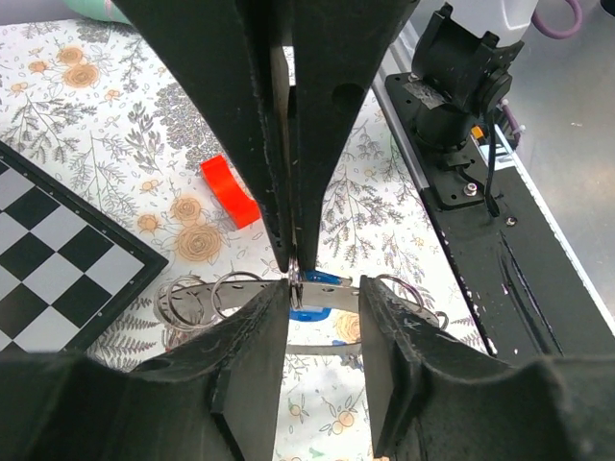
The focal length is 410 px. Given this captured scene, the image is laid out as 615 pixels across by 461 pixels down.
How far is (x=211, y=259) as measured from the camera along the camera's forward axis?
39.9 cm

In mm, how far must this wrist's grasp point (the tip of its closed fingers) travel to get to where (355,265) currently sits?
255

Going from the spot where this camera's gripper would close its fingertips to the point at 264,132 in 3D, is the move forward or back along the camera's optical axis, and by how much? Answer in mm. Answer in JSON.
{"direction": "back", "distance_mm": 50}

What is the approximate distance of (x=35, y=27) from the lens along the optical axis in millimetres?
552

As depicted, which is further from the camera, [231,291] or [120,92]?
[120,92]

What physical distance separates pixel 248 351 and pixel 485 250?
38.1cm

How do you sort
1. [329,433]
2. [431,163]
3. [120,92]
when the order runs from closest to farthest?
[329,433] → [431,163] → [120,92]

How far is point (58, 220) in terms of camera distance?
39.0cm

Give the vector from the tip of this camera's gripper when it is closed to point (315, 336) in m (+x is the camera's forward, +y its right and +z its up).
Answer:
(0.217, 0.002, -0.074)

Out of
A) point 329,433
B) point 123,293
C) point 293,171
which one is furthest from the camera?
point 123,293

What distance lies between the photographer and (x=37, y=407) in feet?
0.103

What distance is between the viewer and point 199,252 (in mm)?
403

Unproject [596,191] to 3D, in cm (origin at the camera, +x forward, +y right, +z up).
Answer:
(45.0, 32.8, 4.4)

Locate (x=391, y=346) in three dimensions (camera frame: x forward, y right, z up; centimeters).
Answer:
(8.2, 1.7, -2.3)

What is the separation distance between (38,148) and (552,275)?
552mm

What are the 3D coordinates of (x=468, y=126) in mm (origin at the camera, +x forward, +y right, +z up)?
(431, 171, 111)

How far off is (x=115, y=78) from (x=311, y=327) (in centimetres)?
38.7

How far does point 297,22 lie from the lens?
7.3cm

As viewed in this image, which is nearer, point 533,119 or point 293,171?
point 293,171

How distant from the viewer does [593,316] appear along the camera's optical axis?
0.377 meters

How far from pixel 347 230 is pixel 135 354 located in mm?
223

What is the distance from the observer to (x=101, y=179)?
1.444ft

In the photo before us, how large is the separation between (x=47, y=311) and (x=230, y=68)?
34.8 centimetres

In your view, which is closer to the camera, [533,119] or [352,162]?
[352,162]

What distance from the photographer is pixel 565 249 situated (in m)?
0.412

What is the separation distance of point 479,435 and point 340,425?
324 millimetres

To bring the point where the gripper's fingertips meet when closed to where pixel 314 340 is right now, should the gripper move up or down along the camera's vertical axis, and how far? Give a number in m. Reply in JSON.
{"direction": "down", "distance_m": 0.077}
